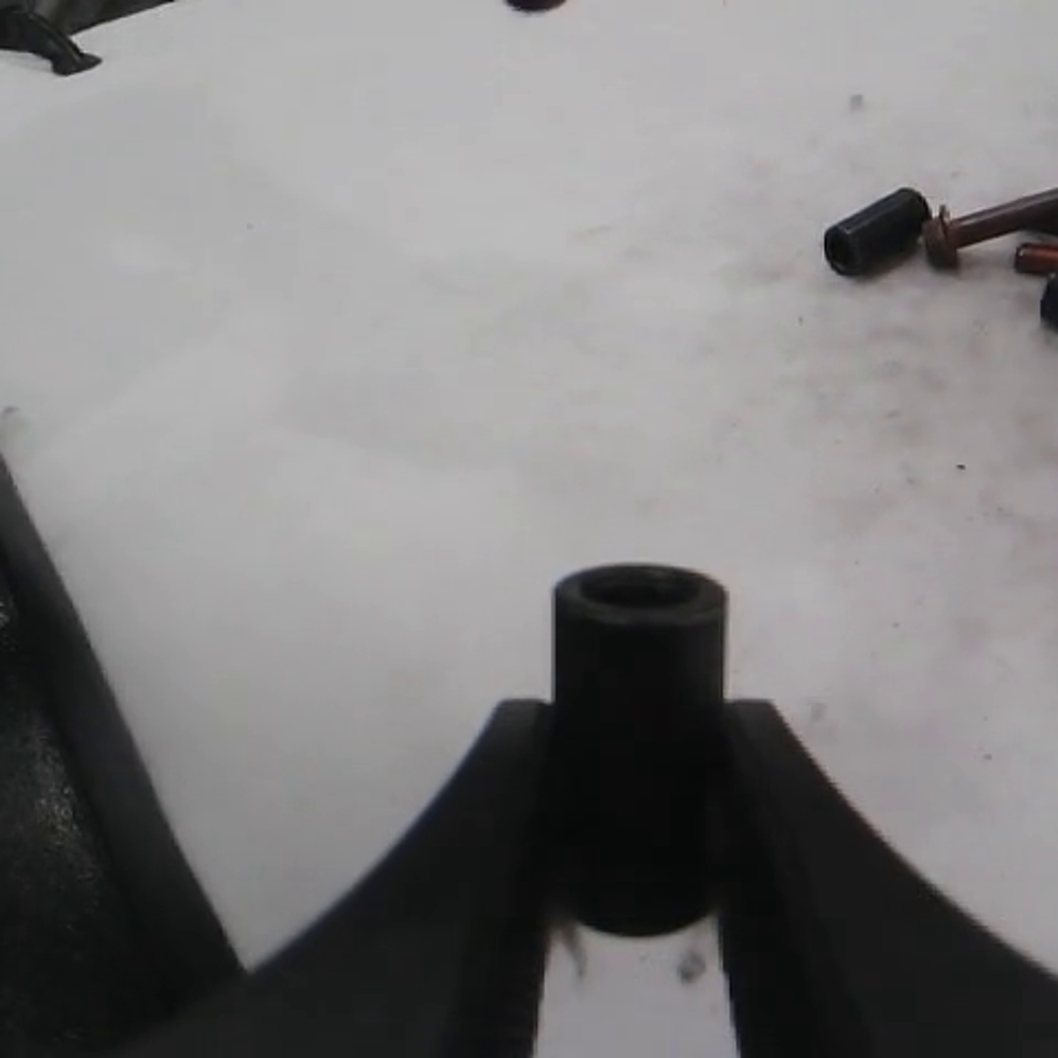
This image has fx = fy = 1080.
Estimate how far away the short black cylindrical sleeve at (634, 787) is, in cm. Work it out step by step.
True size ≈ 3.8 cm
Edges: (632, 935), (639, 565)
Apparent size = sqrt((639 - 632)^2 + (935 - 565)^2) = 370 px
Depth = focal length * true size / apparent size = 1080 * 3.8 / 370 = 11.1 cm
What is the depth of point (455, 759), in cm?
24.6
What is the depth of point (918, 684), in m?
0.245
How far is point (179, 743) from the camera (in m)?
0.258
